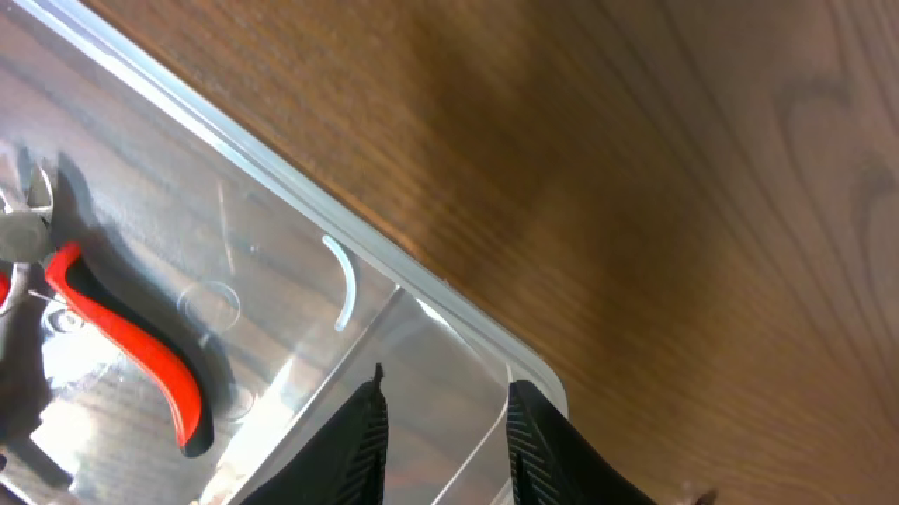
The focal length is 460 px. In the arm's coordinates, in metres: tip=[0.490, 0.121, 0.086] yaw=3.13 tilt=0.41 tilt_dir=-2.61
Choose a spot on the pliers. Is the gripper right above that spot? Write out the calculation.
Pliers: pixel (145, 344)
Where the gripper would land: (363, 288)
Offset right in the image ≈ -0.076 m
Offset up in the image ≈ -0.010 m
Image right, in the arm's axes = (cos(yaw), sin(yaw)) = (cos(3.13), sin(3.13)) = (-1.000, 0.012)
Image up, in the arm's axes = (-sin(yaw), cos(yaw)) = (-0.012, -1.000)
Move = offset right × image right + offset up × image up = -0.076 × (-1.000, 0.012) + (-0.010) × (-0.012, -1.000) = (0.076, 0.009) m
Target = tip + move = (0.490, 0.121) + (0.076, 0.009) = (0.566, 0.130) m
Distance to move = √(0.076² + 0.009²) = 0.077 m
Lined up (within 0.02 m)? 0.077 ≥ 0.02, so no
